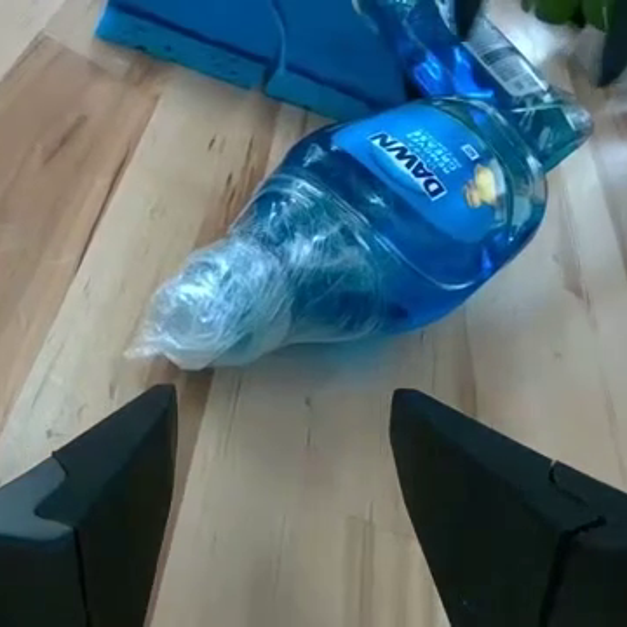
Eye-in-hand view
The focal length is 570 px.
[request] If we only count the gripper's forward direction, how far is the bottle located at (397, 208) from the fingertips? Use a full sentence.
[reply] Depth-wise, along the approach, the bottle located at (397, 208) lies in front of the fingers by 6.9 centimetres.
[request] Lateral offset, tool tip to the bottle located at (397, 208)? Use a full sentence.
[reply] The side-to-side move that centers the gripper on the bottle located at (397, 208) is 3.4 centimetres right.
[request] What is the depth gap between the gripper fingertips and the blue sponge located at (288, 46), along the approach direction only? Use a full sentence.
[reply] Along where the gripper points, the separation between its tips and the blue sponge located at (288, 46) is 15.2 centimetres.
